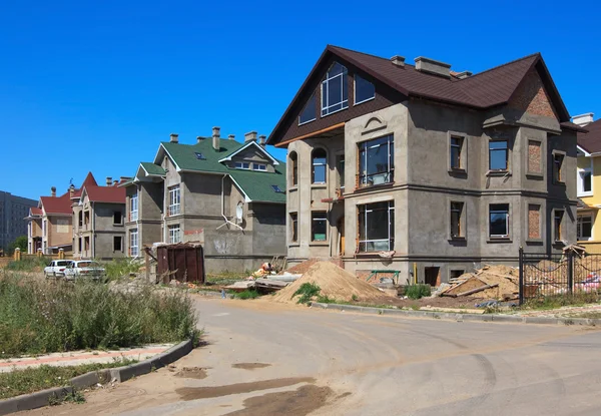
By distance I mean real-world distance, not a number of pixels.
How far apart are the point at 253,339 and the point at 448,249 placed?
15999 millimetres

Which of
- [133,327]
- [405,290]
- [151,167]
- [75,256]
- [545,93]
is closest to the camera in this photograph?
[133,327]

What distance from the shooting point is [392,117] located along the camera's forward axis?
26922mm

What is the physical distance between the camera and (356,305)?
1977 cm

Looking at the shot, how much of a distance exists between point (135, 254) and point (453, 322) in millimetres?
40684

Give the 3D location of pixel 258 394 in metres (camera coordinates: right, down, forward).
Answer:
(-0.53, 2.35, 7.78)

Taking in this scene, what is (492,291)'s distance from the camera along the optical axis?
2116 centimetres

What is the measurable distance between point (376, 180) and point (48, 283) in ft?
60.6

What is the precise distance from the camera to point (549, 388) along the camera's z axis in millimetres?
7453

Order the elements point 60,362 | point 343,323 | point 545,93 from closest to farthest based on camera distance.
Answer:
point 60,362 < point 343,323 < point 545,93

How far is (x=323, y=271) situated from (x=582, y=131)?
17.9 m

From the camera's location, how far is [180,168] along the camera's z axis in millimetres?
43531

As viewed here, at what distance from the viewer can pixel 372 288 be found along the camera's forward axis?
23.0 metres

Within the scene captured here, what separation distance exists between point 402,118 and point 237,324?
1379 cm

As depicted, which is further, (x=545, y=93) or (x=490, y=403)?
(x=545, y=93)

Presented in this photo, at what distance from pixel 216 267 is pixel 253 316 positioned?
21.6m

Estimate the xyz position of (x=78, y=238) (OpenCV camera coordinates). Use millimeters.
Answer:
(-22837, 3093, 63375)

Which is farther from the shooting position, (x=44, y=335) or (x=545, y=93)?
(x=545, y=93)

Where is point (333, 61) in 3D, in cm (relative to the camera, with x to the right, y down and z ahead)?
(164, -737, 3103)

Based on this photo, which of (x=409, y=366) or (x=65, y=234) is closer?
(x=409, y=366)

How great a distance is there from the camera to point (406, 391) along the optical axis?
759 cm

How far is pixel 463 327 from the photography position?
14.6 meters

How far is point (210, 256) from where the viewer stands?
128 ft
